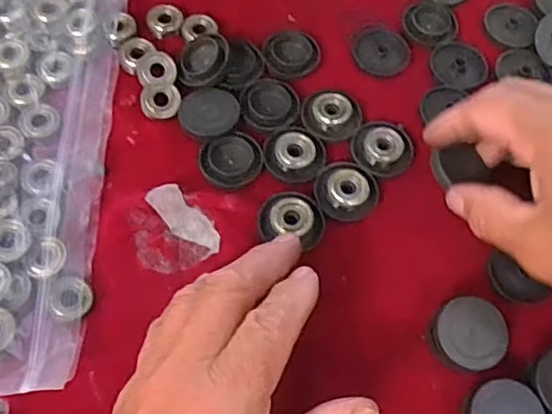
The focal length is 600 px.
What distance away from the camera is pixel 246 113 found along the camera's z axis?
0.331 meters

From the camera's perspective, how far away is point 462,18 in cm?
37.6

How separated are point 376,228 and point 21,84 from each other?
0.677 ft

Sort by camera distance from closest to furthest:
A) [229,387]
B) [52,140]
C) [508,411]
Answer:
1. [229,387]
2. [508,411]
3. [52,140]

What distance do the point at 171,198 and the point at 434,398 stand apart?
0.520 ft

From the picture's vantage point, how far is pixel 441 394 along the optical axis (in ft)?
0.919

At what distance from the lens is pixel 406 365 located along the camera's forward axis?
0.935ft

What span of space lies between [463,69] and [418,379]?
0.184m

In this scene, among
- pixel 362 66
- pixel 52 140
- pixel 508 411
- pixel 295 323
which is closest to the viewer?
pixel 295 323

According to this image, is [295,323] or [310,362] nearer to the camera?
[295,323]

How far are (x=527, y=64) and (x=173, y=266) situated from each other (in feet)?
0.777

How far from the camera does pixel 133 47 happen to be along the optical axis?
342 mm

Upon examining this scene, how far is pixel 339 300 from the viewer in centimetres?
29.5

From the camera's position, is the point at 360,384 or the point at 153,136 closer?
the point at 360,384

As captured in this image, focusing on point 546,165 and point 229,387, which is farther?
point 546,165

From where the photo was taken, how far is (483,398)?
0.267 m

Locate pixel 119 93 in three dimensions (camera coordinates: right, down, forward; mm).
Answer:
(-88, -64, 335)

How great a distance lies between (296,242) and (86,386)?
0.376 feet

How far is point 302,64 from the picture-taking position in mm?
354

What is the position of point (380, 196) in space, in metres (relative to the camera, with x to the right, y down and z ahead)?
(0.055, -0.006, 0.319)

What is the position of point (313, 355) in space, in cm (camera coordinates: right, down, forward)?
(1.7, 6.9, 28.1)

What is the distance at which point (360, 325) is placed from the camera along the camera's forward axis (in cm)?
29.1

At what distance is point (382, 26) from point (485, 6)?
68 mm
